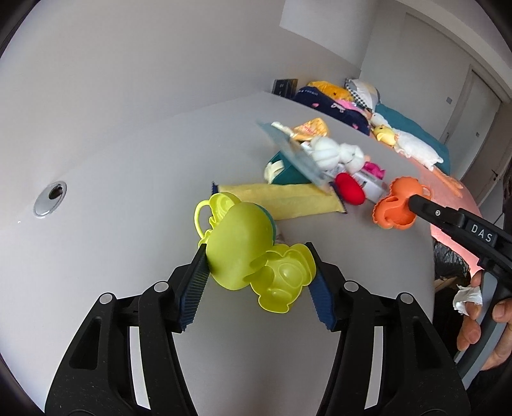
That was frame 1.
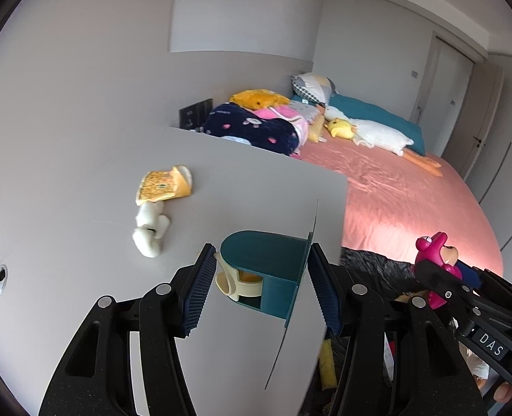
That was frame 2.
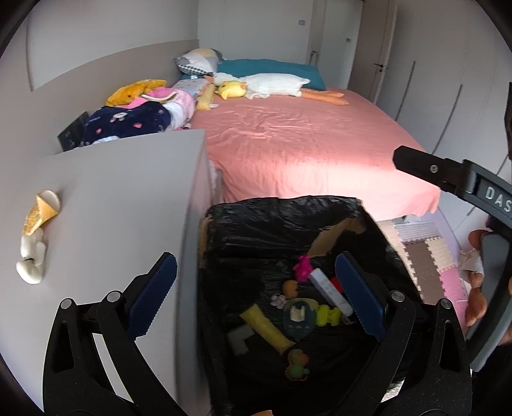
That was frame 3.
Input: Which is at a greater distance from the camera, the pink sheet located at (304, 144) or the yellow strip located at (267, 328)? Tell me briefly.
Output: I think the pink sheet.
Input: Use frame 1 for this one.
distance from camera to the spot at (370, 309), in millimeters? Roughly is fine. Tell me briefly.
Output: That's 59 millimeters.
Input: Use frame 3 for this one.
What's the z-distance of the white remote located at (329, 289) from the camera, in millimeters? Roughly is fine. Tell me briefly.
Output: That's 418 millimeters.
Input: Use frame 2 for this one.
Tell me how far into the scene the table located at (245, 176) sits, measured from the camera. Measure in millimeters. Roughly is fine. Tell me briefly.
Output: 379 millimeters from the camera.
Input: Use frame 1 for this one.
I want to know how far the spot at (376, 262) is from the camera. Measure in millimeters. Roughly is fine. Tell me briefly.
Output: The camera is 176 millimeters from the spot at (376, 262).
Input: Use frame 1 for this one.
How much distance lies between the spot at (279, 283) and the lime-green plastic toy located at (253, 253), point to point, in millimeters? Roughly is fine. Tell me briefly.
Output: Around 20 millimeters, point to point.
